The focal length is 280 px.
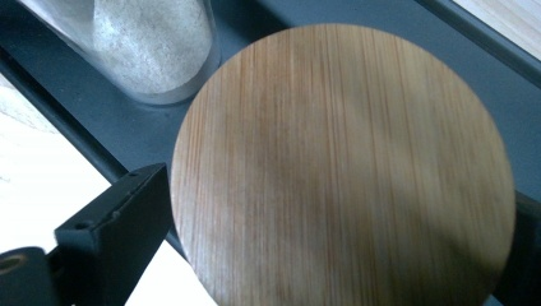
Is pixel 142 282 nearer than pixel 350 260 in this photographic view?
No

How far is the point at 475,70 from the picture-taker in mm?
158

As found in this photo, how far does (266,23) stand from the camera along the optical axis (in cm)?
16.2

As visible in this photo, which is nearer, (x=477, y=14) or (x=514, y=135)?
(x=514, y=135)

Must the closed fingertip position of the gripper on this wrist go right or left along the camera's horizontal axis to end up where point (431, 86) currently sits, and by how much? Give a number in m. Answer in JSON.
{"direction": "right", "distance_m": 0.024}

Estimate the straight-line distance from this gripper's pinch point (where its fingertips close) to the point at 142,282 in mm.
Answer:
100

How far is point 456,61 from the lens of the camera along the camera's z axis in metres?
0.159

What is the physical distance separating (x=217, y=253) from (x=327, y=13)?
0.160 metres

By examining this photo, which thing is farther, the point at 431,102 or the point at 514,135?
the point at 514,135

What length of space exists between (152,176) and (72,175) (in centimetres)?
10.1

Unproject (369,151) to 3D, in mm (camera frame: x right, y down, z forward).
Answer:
(19, 0, 53)

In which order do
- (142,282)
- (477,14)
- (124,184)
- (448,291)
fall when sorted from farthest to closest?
(477,14)
(142,282)
(124,184)
(448,291)

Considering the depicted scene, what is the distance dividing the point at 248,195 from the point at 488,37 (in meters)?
0.183

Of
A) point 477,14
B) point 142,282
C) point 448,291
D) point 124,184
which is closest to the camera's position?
point 448,291

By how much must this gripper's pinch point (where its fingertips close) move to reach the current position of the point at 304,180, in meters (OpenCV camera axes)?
(-0.003, -0.001, -0.061)

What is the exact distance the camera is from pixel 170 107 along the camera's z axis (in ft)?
0.484

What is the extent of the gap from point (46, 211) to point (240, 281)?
0.153 meters

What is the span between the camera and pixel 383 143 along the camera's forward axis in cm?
5.3

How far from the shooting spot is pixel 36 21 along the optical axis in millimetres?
157

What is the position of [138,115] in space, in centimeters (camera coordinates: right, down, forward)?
(-7.0, -2.0, 14.6)

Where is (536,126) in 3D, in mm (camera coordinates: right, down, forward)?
(146, -14, 151)

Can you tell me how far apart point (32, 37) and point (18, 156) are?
67 mm

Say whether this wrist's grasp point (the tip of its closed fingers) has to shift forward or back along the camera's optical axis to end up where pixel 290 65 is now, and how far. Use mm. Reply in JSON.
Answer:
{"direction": "back", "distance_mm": 55}

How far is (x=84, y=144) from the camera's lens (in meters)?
0.136

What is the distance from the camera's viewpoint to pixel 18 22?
157 mm

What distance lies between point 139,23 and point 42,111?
9.3 cm

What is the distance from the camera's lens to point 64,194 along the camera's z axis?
0.149 meters
